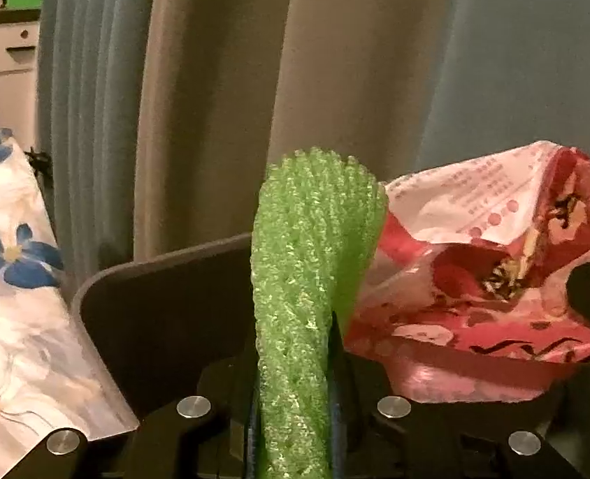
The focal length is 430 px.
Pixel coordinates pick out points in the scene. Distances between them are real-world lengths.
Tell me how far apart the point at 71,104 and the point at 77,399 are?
693 millimetres

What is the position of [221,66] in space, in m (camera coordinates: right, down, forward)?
(-0.066, -0.155, 0.356)

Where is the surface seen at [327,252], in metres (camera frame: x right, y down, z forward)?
(0.009, 0.004, 0.120)

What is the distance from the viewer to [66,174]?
818 mm

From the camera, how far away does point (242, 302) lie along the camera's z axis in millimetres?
314

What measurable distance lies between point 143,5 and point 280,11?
0.167 meters

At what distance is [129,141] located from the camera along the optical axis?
47.1 centimetres

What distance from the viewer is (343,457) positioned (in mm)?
70

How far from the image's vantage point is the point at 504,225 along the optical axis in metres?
0.157

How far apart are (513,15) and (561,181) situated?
13.0 cm

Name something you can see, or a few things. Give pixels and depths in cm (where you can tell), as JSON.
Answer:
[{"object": "green foam net sleeve", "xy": [310, 267]}, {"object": "dark bin", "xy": [110, 329], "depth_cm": 23.1}, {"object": "blue-grey curtain", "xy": [533, 22], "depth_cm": 20.0}]

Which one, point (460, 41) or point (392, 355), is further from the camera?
point (460, 41)

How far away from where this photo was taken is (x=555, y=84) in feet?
0.664

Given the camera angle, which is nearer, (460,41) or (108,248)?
(460,41)

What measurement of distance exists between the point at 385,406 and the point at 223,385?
3.4 cm

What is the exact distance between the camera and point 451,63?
0.252 m

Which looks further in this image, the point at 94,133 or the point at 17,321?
the point at 94,133

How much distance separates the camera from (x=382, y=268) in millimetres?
164
